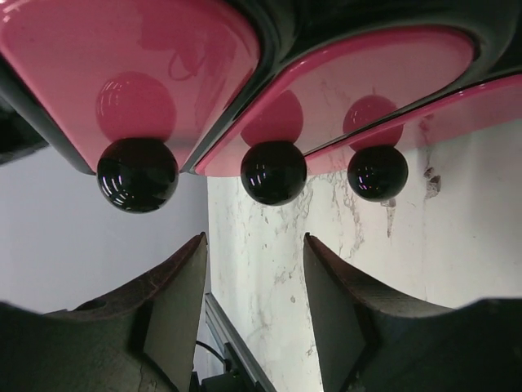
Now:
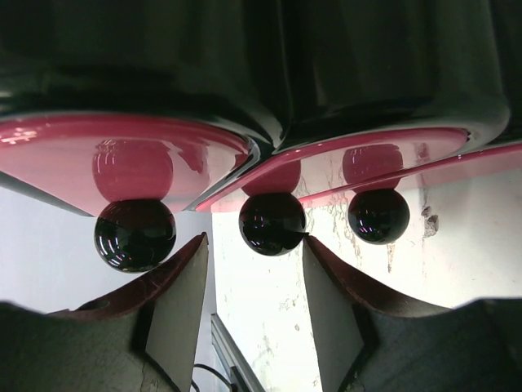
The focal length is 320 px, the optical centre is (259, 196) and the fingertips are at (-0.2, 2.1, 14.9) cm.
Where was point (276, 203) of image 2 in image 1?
[279, 151]
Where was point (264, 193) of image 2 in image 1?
[267, 141]
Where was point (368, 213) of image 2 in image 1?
[367, 169]
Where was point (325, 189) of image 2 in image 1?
[325, 144]
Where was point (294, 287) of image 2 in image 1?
[291, 259]
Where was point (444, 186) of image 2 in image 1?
[444, 144]
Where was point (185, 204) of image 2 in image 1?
[187, 152]
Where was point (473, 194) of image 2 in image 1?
[476, 152]
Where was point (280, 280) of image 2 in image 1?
[276, 254]
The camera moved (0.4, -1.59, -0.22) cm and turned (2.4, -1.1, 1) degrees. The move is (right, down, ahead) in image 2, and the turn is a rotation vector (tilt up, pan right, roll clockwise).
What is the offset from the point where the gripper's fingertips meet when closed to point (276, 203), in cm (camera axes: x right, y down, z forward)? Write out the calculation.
In image 1: (279, 151)
Lens distortion: small
Corrected for the turn = (279, 151) rotated by (-2.4, 1.1, -1) degrees = (284, 164)
Parallax in y = 164 - 203 = -39 px
Pixels from centre = 164 - 196 = -32 px
Depth = (focal length * move down - pixels from centre * move ahead) / parallax = (320 * (-1.59) - (-32) * (-0.22)) / (-39) = (-508.8 - 7.04) / (-39) = -515.84 / (-39) = 13.2 cm
Right of the camera = (x - centre x) * depth / focal length = (276 - 259) * 13.2 / 320 = 0.7 cm
Down from the camera = (y - centre y) * depth / focal length = (203 - 196) * 13.2 / 320 = 0.3 cm
From the fingertips = (right, down, depth) - fingertips = (0.7, 0.3, 13.2) - (-0.2, 2.1, 14.9) = (0.9, -1.8, -1.7) cm
Would closing now pinch that exact spot? no
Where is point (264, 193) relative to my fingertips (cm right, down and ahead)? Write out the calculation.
In image 1: (267, 141)
Lens distortion: small
Corrected for the turn = (267, 141) rotated by (-2.4, 1.1, -1) degrees = (272, 154)
Parallax in y = 154 - 193 = -39 px
Pixels from centre = 154 - 196 = -42 px
Depth = (focal length * move down - pixels from centre * move ahead) / parallax = (320 * (-1.59) - (-42) * (-0.22)) / (-39) = (-508.8 - 9.24) / (-39) = -518.04 / (-39) = 13.3 cm
Right of the camera = (x - centre x) * depth / focal length = (264 - 259) * 13.3 / 320 = 0.2 cm
Down from the camera = (y - centre y) * depth / focal length = (193 - 196) * 13.3 / 320 = -0.1 cm
From the fingertips = (right, down, depth) - fingertips = (0.2, -0.1, 13.3) - (-0.2, 2.1, 14.9) = (0.4, -2.2, -1.6) cm
Would closing now pinch that exact spot? no
